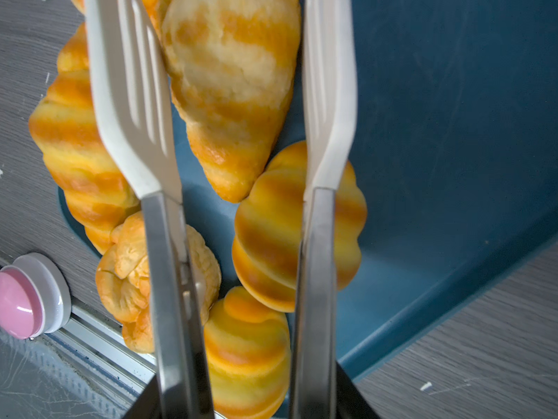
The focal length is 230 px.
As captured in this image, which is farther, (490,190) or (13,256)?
(13,256)

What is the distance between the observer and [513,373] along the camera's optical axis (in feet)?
0.488

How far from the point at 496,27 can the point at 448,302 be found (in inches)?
4.79

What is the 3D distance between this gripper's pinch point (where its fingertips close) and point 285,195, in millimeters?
61

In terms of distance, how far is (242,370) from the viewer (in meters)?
0.134

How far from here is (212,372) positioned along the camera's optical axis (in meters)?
0.137

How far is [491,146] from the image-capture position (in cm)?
12.3

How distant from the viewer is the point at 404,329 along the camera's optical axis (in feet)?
0.487

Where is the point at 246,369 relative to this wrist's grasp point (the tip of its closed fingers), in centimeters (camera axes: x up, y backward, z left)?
(-3.6, -4.2, 0.7)

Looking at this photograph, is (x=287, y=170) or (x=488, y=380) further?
(x=488, y=380)

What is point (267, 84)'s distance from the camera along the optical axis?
0.339 ft

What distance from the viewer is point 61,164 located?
0.127 meters

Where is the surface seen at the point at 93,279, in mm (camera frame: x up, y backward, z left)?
(-66, -216, 189)

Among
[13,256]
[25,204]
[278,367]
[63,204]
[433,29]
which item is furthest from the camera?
[13,256]

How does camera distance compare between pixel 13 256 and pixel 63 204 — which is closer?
pixel 63 204

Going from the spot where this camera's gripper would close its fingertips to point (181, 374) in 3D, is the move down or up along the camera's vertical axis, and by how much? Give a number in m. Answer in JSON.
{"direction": "up", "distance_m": 0.017}

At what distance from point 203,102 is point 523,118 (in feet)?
0.467

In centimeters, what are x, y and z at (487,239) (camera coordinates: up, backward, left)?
(-1.4, -13.3, -10.4)

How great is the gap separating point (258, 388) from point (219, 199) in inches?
4.37

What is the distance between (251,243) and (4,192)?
12.19 inches

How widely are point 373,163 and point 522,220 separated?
71mm

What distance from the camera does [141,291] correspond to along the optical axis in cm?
14.1

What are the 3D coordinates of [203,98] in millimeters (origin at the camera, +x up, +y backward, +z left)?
(46, -102, 34)

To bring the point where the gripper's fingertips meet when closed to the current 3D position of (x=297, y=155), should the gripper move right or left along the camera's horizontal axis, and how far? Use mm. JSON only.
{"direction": "right", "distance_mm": 22}

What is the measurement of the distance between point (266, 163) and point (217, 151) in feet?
0.112

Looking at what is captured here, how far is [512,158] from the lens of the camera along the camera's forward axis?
4.83 inches

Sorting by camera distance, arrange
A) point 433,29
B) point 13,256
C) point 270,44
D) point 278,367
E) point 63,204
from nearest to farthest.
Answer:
1. point 270,44
2. point 433,29
3. point 278,367
4. point 63,204
5. point 13,256
